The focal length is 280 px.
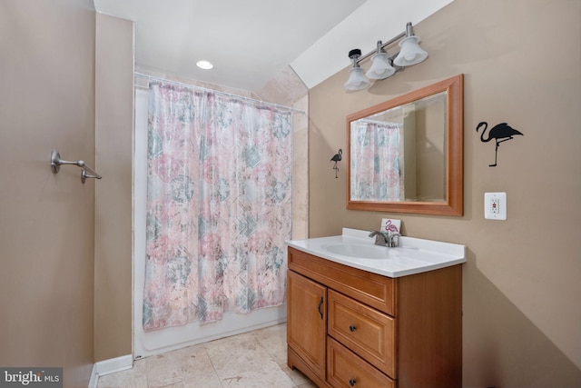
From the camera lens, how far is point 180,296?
2008 millimetres

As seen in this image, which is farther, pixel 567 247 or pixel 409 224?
pixel 409 224

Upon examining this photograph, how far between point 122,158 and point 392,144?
1749mm

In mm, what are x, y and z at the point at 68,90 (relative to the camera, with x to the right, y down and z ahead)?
(-948, -442, 1177)

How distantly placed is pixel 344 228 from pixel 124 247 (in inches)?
59.9

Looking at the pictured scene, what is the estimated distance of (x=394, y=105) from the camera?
1.67m

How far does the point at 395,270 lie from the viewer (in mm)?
1105

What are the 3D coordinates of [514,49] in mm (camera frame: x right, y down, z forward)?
(941, -607, 1158)

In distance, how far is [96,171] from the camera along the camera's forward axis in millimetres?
1727

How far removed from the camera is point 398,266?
117 cm

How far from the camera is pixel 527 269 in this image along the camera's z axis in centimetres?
112

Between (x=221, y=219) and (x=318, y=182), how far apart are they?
873mm

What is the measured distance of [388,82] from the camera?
1.72 meters

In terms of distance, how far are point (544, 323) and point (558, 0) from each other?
123 centimetres

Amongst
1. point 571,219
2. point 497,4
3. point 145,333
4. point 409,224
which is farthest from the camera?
point 145,333

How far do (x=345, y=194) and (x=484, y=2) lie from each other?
130cm

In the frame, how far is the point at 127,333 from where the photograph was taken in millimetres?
1822

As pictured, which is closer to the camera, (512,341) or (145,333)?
(512,341)

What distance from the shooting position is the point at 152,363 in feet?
6.15

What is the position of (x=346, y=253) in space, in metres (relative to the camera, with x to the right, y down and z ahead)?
(0.36, 0.39, 1.80)

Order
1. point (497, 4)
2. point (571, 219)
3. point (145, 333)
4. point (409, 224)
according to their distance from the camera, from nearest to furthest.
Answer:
point (571, 219) → point (497, 4) → point (409, 224) → point (145, 333)

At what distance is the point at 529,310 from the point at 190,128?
7.10 feet

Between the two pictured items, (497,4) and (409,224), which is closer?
(497,4)
